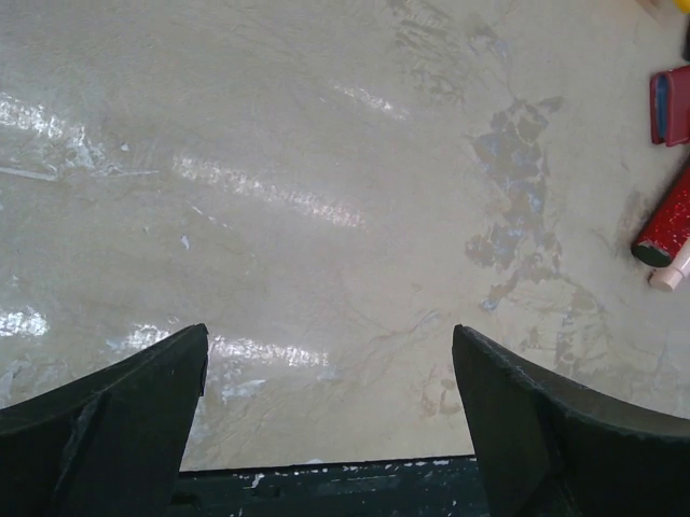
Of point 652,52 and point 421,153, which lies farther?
point 652,52

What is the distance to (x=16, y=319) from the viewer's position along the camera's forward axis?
21.0cm

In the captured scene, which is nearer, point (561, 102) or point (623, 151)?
point (561, 102)

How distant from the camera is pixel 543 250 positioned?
394 millimetres

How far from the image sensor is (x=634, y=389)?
0.52m

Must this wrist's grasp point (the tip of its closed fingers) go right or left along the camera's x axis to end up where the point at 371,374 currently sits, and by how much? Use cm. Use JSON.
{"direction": "right", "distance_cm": 2.3}

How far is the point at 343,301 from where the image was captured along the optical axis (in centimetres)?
29.9

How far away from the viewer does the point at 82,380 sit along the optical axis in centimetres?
9.3

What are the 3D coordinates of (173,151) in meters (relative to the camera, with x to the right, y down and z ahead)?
(-0.100, -0.062, 0.233)

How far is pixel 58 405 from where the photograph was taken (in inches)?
3.06

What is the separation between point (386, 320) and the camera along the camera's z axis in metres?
0.32

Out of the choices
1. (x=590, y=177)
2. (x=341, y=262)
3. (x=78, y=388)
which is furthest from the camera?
(x=590, y=177)

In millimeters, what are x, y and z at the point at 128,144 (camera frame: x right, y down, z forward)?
(-119, -62, 222)

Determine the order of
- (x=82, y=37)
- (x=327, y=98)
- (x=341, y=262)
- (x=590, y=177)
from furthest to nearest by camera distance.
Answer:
(x=590, y=177)
(x=341, y=262)
(x=327, y=98)
(x=82, y=37)

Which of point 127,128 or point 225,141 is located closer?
point 127,128

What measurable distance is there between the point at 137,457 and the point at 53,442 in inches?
1.24

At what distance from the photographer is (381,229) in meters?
0.30

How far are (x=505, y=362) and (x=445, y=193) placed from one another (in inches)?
9.45

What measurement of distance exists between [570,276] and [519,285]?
7.5 cm

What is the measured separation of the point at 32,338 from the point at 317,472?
0.20 meters

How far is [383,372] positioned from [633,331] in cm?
35.2

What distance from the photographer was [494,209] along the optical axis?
356mm

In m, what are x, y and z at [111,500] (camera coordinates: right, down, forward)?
(-0.050, 0.050, 0.086)

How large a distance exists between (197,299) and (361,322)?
11.7 cm

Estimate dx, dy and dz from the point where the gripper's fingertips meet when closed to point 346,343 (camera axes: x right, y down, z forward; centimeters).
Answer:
(0.4, 3.4, 15.7)

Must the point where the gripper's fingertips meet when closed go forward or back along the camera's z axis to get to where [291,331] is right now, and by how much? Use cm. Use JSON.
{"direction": "forward", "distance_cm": 13.5}

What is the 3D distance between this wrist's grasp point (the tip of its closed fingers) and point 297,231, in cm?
13.7
